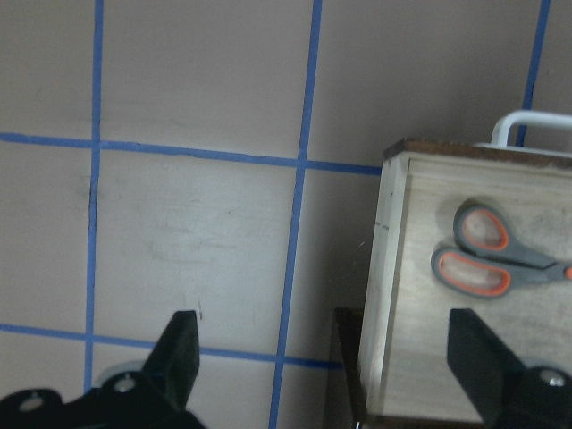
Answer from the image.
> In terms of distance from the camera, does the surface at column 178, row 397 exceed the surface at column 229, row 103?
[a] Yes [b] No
b
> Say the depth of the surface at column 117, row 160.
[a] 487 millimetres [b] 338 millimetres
a
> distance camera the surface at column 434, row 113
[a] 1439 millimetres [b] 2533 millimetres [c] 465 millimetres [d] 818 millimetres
c
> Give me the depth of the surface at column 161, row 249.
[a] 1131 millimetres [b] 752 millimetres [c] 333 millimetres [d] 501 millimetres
d
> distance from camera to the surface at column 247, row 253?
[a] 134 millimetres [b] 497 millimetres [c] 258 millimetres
b
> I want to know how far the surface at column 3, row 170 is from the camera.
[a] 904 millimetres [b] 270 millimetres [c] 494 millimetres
c
